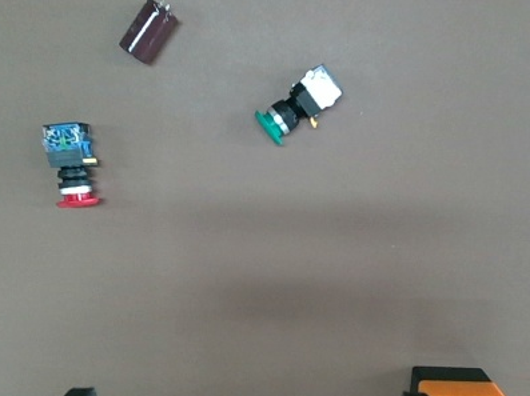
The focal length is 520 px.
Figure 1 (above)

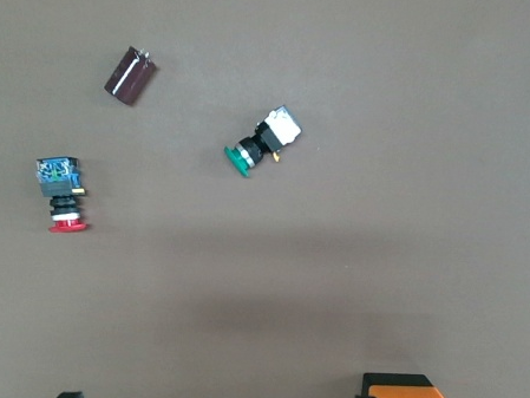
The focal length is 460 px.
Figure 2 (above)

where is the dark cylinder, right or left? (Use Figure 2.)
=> Left
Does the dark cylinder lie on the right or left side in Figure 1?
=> Left
